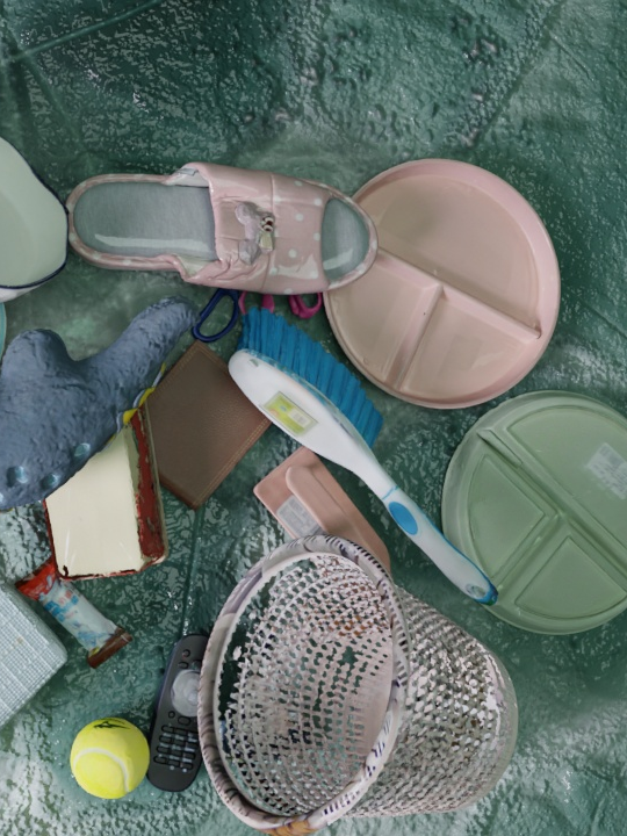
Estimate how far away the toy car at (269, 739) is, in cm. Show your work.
Edge pixels: (218, 739), (322, 739)
Actual span: about 9.1 cm
Span in the image = 322 - 218 = 104 px
Focal length: about 1070 px
Depth = focal length * actual span / span in the image = 1070 * 9.1 / 104 = 93.6 cm
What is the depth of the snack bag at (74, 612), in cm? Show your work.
Edge pixels: (35, 571), (114, 654)
Actual span: about 9.8 cm
Span in the image = sqrt((114 - 35)^2 + (654 - 571)^2) = 115 px
Depth = focal length * actual span / span in the image = 1070 * 9.8 / 115 = 91.2 cm
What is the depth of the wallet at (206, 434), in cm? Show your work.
Edge pixels: (238, 387), (159, 481)
Actual span: about 10.8 cm
Span in the image = sqrt((238 - 159)^2 + (481 - 387)^2) = 123 px
Depth = focal length * actual span / span in the image = 1070 * 10.8 / 123 = 94.0 cm
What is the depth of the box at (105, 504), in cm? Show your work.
Edge pixels: (136, 410), (161, 562)
Actual span: about 12.7 cm
Span in the image = sqrt((161 - 136)^2 + (562 - 410)^2) = 154 px
Depth = focal length * actual span / span in the image = 1070 * 12.7 / 154 = 88.2 cm
